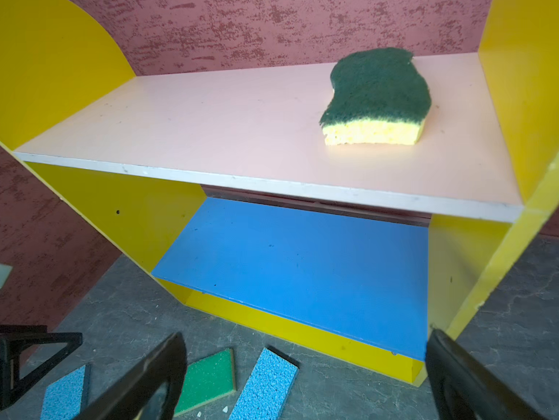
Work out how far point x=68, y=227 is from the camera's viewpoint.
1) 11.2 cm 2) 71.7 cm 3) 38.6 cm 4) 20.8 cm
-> 2) 71.7 cm
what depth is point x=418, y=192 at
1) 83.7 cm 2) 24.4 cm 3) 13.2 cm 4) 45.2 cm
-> 3) 13.2 cm
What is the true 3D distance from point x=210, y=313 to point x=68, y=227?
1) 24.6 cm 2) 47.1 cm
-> 2) 47.1 cm
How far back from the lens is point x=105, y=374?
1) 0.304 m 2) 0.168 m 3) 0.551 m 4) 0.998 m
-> 3) 0.551 m
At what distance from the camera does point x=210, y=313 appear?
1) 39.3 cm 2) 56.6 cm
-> 2) 56.6 cm
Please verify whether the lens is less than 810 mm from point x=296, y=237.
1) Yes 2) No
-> 1) Yes
